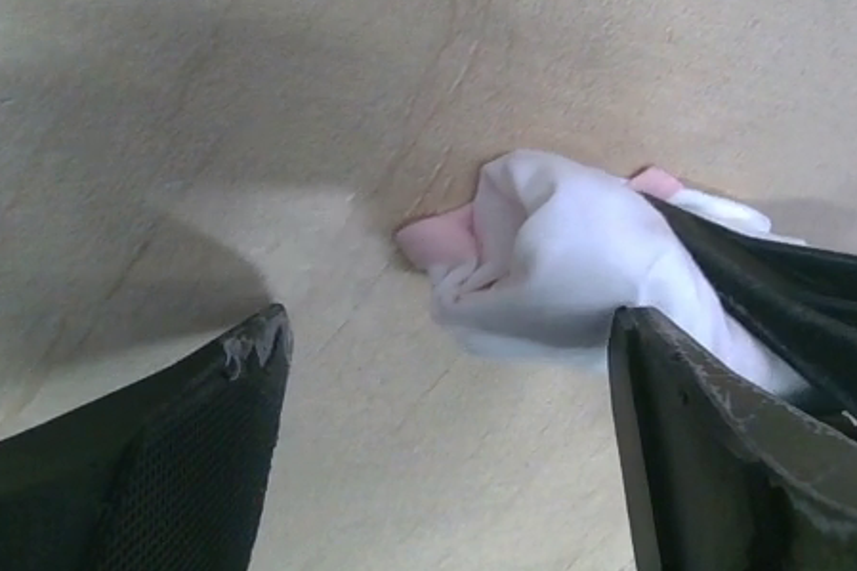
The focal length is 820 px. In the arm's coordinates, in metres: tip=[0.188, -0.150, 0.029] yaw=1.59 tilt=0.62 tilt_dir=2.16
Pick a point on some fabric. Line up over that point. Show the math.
Fabric: pixel (556, 249)
Where the gripper would land: (458, 313)
Gap right in the image ≈ 0.014 m
Gap up in the image ≈ 0.015 m
Image right, in the arm's axes = (cos(yaw), sin(yaw)) = (cos(1.59), sin(1.59)) = (-0.019, 1.000)
Image up, in the arm's axes = (-sin(yaw), cos(yaw)) = (-1.000, -0.019)
Move = gap right · image right + gap up · image up = 0.014 · (-0.019, 1.000) + 0.015 · (-1.000, -0.019) = (-0.015, 0.014) m
Target = tip + move = (0.188, -0.150) + (-0.015, 0.014) = (0.173, -0.136) m
Distance to move = √((-0.015)² + 0.014²) = 0.021 m
Already lined up (within 0.02 m)? 0.021 ≥ 0.02, so no
